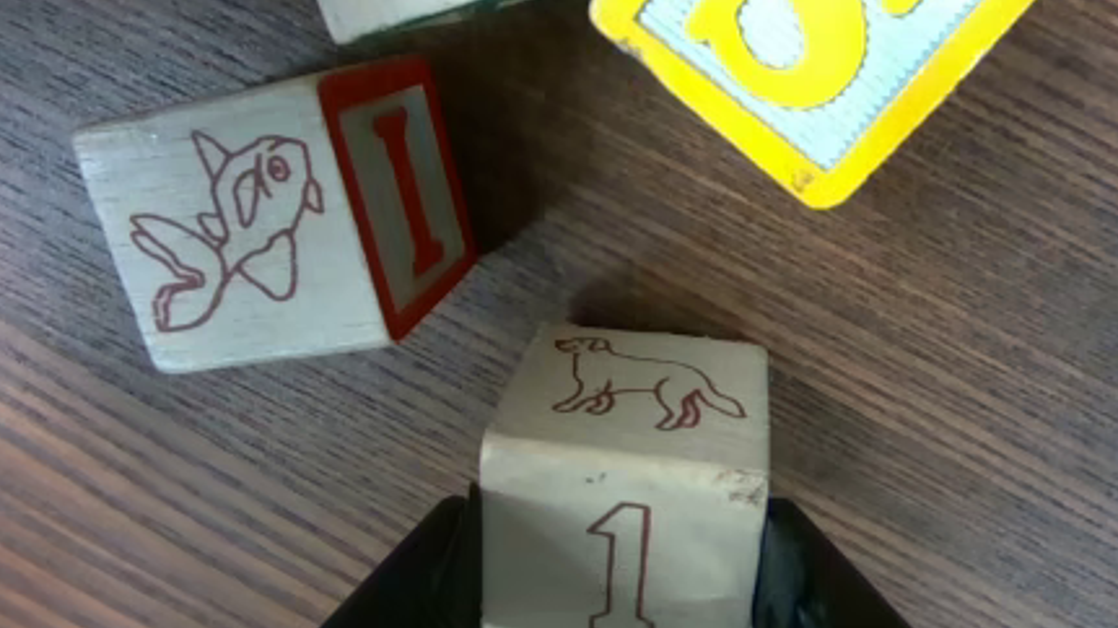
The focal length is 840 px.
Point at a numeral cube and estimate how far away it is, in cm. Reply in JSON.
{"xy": [623, 442], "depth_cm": 8.9}
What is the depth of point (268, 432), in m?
0.132
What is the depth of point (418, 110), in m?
0.104
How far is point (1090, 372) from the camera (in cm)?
10.7
